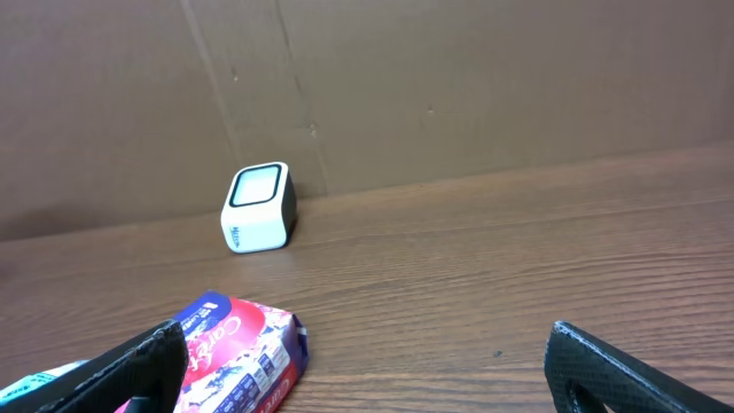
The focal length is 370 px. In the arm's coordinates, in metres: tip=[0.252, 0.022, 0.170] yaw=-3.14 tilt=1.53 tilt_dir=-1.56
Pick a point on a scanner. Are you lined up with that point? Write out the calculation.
Scanner: at (258, 207)
Going straight down, the gripper lands: below the picture
Error right in the picture ≈ -0.176 m
Error up in the picture ≈ 0.384 m
Picture right, in the arm's axes = (cos(yaw), sin(yaw)) = (cos(-3.14), sin(-3.14)) = (-1.000, -0.002)
Picture up, in the arm's axes = (-sin(yaw), cos(yaw)) = (0.002, -1.000)
Move = error right · picture right + error up · picture up = -0.176 · (-1.000, -0.002) + 0.384 · (0.002, -1.000) = (0.177, -0.384) m
Goal = tip + move = (0.252, 0.022) + (0.177, -0.384) = (0.429, -0.362) m
Distance to move = √(0.177² + (-0.384)²) = 0.423 m
Lined up (within 0.02 m)? 0.423 ≥ 0.02, so no
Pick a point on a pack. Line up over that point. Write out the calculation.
Pack: at (235, 349)
Going straight down, the gripper lands: below the picture
Error right in the picture ≈ -0.126 m
Error up in the picture ≈ 0.131 m
Picture right, in the arm's axes = (cos(yaw), sin(yaw)) = (cos(-3.14), sin(-3.14)) = (-1.000, -0.002)
Picture up, in the arm's axes = (-sin(yaw), cos(yaw)) = (0.002, -1.000)
Move = error right · picture right + error up · picture up = -0.126 · (-1.000, -0.002) + 0.131 · (0.002, -1.000) = (0.126, -0.131) m
Goal = tip + move = (0.252, 0.022) + (0.126, -0.131) = (0.378, -0.109) m
Distance to move = √(0.126² + (-0.131)²) = 0.182 m
Lined up to begin with (within 0.02 m)? 0.182 ≥ 0.02, so no
